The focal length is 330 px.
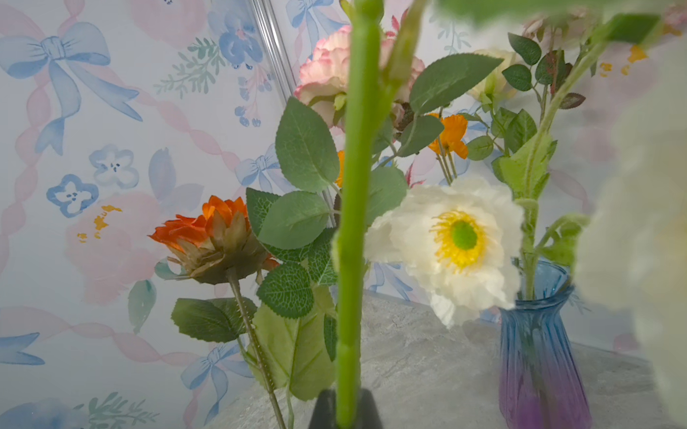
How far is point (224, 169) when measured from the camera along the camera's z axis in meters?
0.71

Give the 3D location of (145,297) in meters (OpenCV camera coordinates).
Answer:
(-0.362, 0.143, 0.606)

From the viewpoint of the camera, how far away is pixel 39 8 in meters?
0.50

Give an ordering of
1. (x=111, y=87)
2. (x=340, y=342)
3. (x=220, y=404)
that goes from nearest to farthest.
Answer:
(x=340, y=342) < (x=111, y=87) < (x=220, y=404)

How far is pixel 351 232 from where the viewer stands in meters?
0.07

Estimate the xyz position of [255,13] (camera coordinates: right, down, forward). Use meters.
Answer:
(-0.198, -0.423, 0.750)

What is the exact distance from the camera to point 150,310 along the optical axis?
0.61 m

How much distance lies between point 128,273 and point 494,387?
642 mm

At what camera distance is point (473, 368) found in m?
0.56

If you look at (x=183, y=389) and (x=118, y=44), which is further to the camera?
(x=183, y=389)

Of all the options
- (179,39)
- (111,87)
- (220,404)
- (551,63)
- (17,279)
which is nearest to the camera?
(551,63)

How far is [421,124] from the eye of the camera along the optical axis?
0.21 meters

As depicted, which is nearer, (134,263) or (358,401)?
(358,401)

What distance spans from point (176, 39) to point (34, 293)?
0.47 m

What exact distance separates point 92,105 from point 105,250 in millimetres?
224

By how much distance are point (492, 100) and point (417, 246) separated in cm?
40.9

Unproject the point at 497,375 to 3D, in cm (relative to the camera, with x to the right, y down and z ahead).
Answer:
(25.3, 24.8, 53.7)

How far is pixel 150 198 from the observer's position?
1.989 feet

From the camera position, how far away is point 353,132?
6.5cm

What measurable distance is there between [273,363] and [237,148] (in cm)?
57.7

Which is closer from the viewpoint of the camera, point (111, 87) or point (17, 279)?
point (17, 279)

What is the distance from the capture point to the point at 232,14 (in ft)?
2.35

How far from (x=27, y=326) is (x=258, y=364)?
19.61 inches
